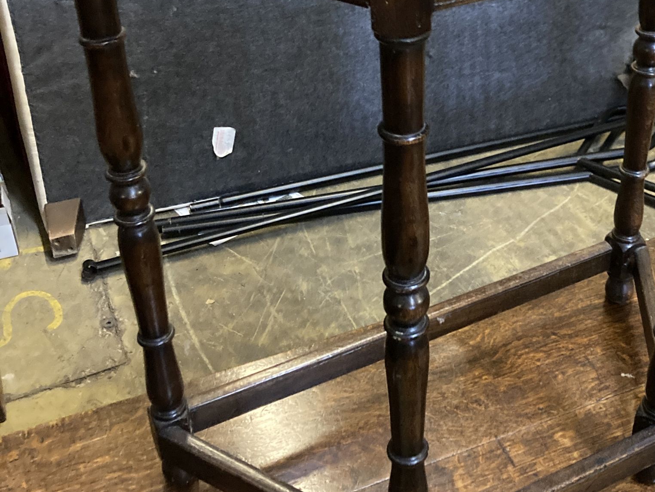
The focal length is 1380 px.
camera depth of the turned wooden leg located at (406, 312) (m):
1.37
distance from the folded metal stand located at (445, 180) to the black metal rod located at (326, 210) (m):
0.26
